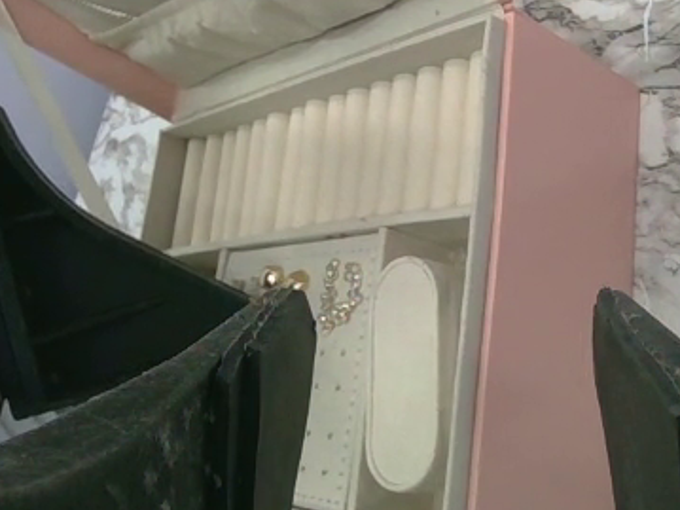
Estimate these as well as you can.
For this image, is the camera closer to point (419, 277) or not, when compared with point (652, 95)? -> yes
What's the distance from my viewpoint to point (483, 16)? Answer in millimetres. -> 260 mm
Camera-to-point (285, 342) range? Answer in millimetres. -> 131 mm
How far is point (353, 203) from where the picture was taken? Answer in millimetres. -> 322 mm
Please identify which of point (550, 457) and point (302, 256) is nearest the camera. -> point (550, 457)
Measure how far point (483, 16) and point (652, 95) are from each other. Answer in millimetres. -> 84 mm
